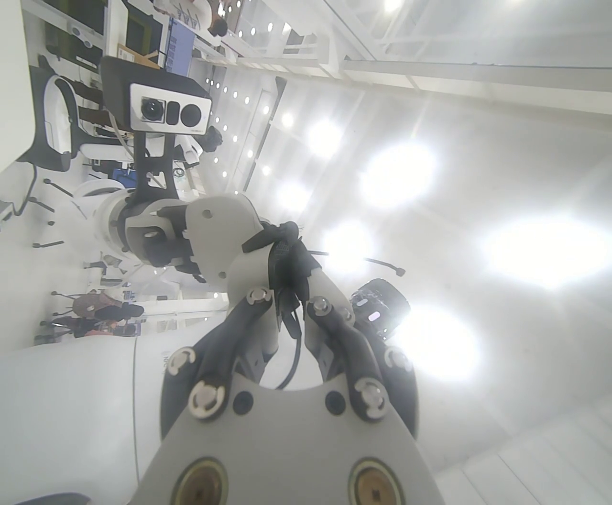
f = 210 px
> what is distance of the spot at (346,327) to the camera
Somewhere near 8 cm.
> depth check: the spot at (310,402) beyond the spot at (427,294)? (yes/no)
No
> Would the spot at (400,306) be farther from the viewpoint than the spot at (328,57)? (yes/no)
No
